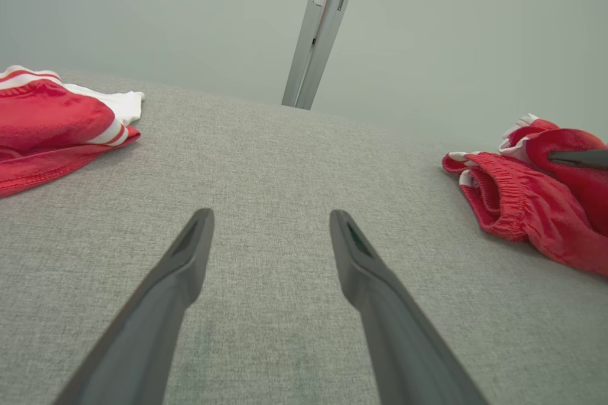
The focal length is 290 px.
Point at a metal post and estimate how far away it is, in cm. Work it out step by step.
Position in the image: (317, 55)
Edge pixels: (295, 47), (329, 56)
Size in pixels = sqrt((329 - 295)^2 + (56 - 47)^2) = 35 px
True size ≈ 7.8 cm
Distance = focal length * true size / size in pixels = 290 * 7.8 / 35 = 64.6 cm
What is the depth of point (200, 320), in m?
0.15
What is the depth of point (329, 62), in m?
0.65
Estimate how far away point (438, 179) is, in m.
0.30
